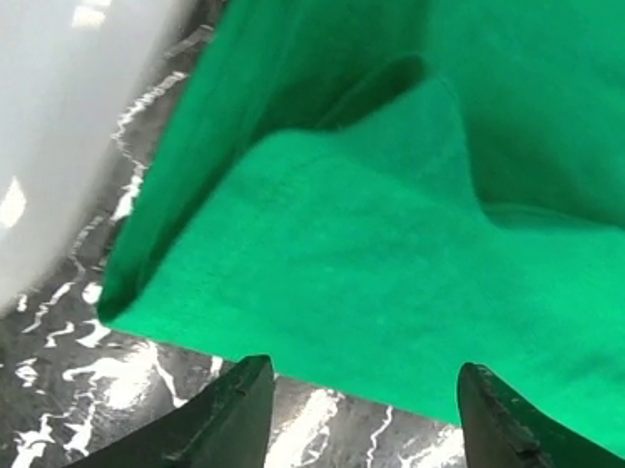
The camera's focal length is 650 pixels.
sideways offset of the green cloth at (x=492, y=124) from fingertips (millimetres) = right 35
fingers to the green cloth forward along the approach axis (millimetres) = 75
